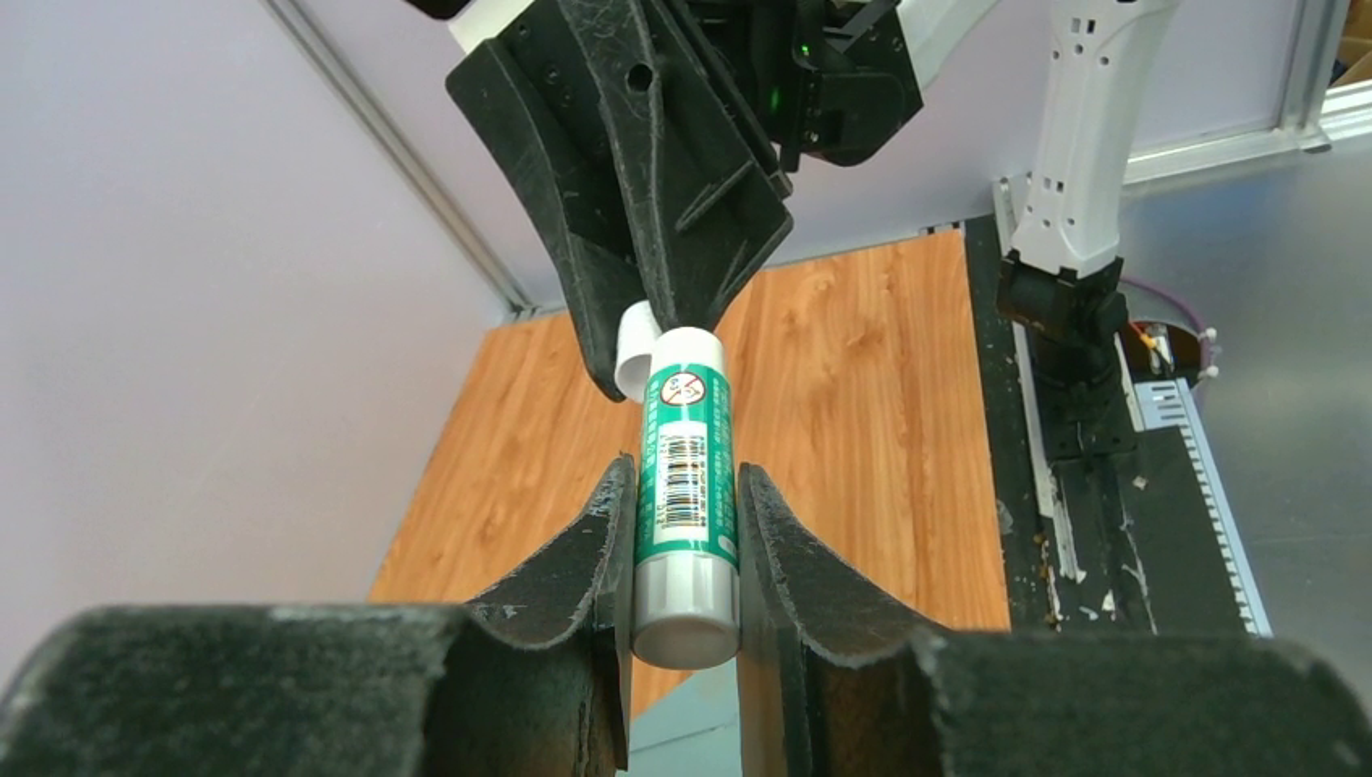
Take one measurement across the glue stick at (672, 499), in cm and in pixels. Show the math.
Physical size ~ 1.7 cm
Edges: (639, 499), (733, 499)
Size in the image = 733 - 639 = 94 px
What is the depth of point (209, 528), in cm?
68.3
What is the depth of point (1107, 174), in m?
0.491
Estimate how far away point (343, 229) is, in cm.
87.3
